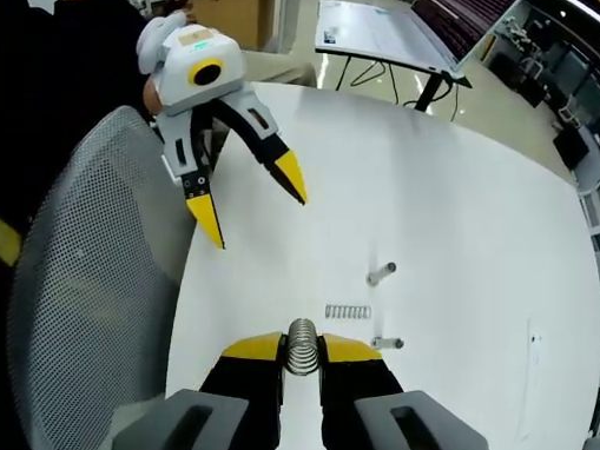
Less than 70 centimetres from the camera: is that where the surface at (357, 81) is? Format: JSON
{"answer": false}
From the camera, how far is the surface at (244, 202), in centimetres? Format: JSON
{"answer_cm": 33.2}
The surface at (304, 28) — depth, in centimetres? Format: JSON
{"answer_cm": 230.3}
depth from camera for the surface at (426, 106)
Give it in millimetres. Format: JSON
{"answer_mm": 585}
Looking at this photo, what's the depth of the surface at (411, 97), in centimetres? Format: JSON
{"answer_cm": 182.0}
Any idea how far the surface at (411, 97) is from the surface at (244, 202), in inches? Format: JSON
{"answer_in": 83.6}
